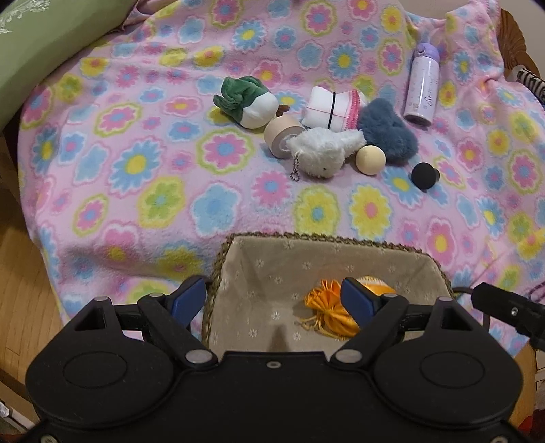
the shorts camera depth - not in view
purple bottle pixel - (422, 89)
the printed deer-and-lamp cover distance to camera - not in this picture
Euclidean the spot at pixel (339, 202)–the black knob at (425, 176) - 0.151 m
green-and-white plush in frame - 1
